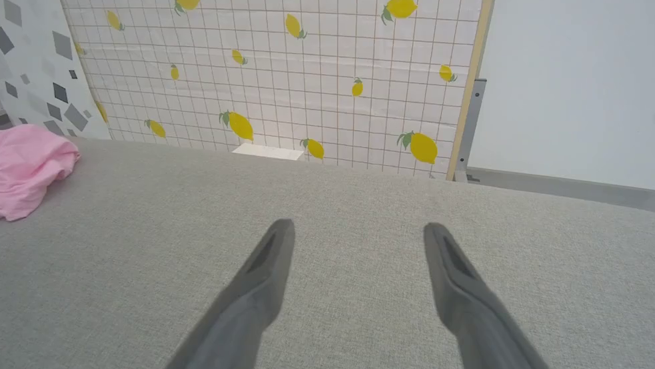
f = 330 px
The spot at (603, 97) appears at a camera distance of 906 millimetres.
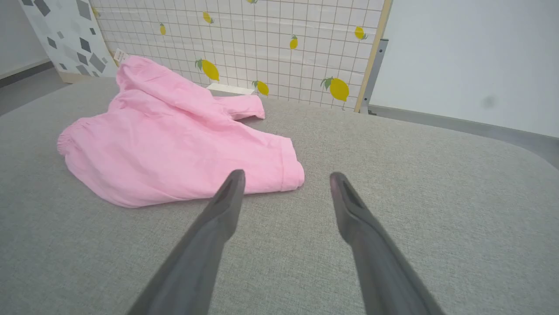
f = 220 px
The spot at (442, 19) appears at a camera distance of 792 millimetres.
